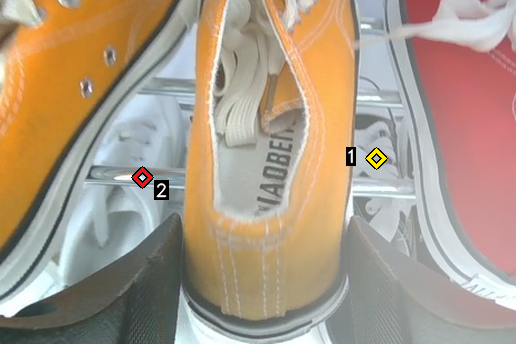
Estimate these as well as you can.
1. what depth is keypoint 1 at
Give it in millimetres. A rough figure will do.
Approximately 332 mm
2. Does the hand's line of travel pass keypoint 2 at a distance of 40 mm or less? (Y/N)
N
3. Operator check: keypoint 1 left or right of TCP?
Right
